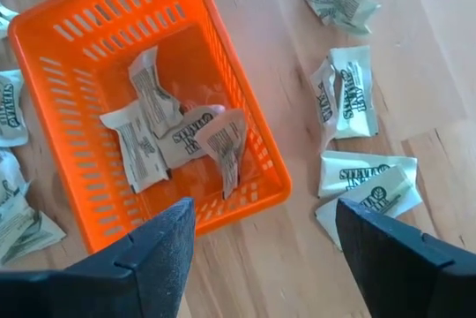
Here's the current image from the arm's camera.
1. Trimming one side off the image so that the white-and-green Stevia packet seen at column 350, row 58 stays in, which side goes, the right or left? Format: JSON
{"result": "left"}
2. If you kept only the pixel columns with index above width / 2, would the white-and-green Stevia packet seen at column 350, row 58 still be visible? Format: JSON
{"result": "yes"}
